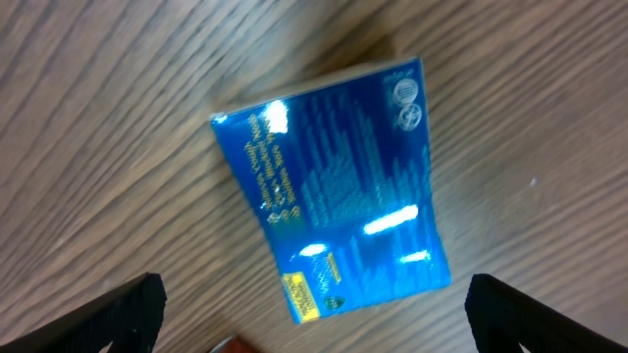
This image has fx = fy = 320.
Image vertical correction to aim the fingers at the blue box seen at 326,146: up
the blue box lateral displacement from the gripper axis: right 0.006 m
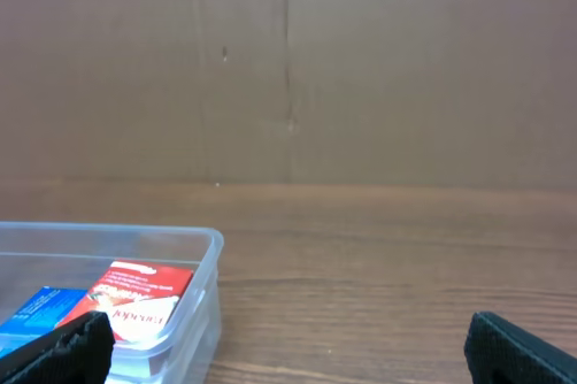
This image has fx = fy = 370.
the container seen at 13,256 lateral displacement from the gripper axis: left 0.273 m
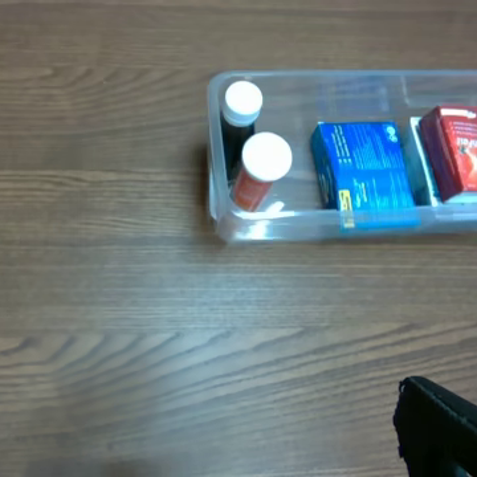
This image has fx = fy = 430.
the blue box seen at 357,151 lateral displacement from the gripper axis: right 0.162 m
